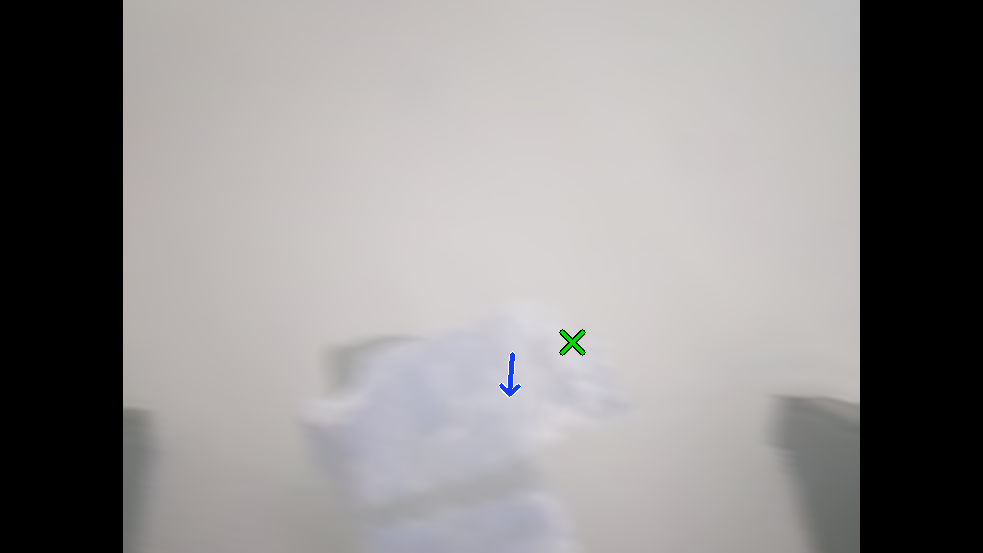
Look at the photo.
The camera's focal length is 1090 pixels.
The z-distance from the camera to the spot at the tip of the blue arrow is 0.09m.
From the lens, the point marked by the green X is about 0.10m away.
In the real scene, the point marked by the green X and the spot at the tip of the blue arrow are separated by 0.01m, point to point.
